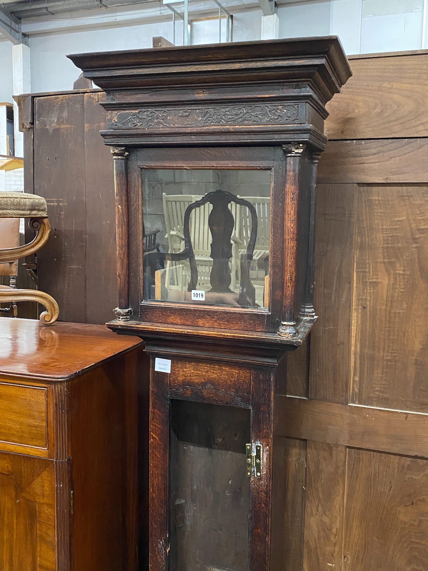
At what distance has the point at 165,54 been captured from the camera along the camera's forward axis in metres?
0.93

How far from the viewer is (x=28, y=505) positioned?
1221mm

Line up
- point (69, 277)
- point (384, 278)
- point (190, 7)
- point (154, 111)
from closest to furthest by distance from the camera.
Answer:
point (154, 111), point (384, 278), point (69, 277), point (190, 7)

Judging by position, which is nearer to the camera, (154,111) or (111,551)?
(154,111)

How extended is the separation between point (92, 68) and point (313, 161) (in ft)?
1.67

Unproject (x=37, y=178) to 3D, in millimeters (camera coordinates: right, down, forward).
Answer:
(-560, -339, 1588)

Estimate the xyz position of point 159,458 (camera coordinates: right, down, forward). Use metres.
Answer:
(-0.13, 0.41, 1.19)

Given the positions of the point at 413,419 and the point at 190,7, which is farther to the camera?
the point at 190,7

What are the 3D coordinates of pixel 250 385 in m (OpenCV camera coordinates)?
(0.08, 0.22, 1.08)

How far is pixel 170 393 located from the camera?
1155 mm

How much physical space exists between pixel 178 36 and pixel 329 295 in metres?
3.34

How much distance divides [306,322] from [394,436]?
447 mm

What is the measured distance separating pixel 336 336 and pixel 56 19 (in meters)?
4.51

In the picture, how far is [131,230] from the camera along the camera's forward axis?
1.08 m

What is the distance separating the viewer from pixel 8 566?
4.18 feet

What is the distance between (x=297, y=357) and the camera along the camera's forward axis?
1.37 m

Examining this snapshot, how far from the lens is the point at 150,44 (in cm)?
426

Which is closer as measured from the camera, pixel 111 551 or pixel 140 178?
pixel 140 178

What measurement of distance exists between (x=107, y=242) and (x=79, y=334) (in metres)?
0.29

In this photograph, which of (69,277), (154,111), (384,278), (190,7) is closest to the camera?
(154,111)

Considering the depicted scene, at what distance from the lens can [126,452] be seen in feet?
4.72

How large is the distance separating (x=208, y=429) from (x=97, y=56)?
2.86ft

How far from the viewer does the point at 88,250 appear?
1551 mm
